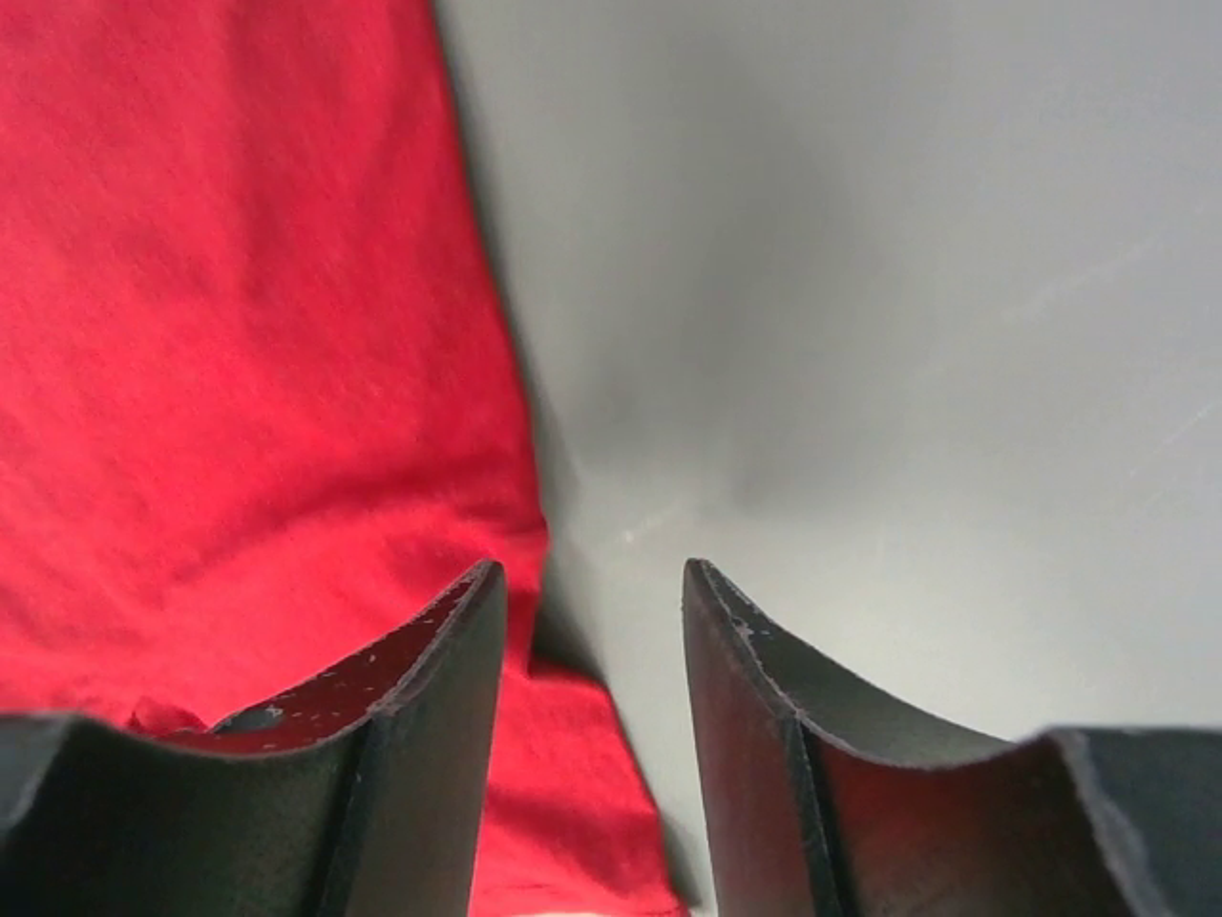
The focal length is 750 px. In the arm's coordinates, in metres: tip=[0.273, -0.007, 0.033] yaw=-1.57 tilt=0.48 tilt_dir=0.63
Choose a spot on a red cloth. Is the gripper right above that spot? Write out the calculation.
Red cloth: pixel (264, 434)
Where the gripper would land: (621, 512)
Offset right in the picture ≈ -0.089 m
Offset up in the picture ≈ 0.008 m
Picture right, in the arm's axes = (cos(yaw), sin(yaw)) = (cos(-1.57), sin(-1.57)) = (0.001, -1.000)
Picture up, in the arm's axes = (-sin(yaw), cos(yaw)) = (1.000, 0.001)
Move = offset right × picture right + offset up × picture up = -0.089 × (0.001, -1.000) + 0.008 × (1.000, 0.001) = (0.008, 0.089) m
Target = tip + move = (0.273, -0.007) + (0.008, 0.089) = (0.281, 0.082) m
Distance to move = √(0.008² + 0.089²) = 0.089 m
Lined up (within 0.02 m)? 0.089 ≥ 0.02, so no
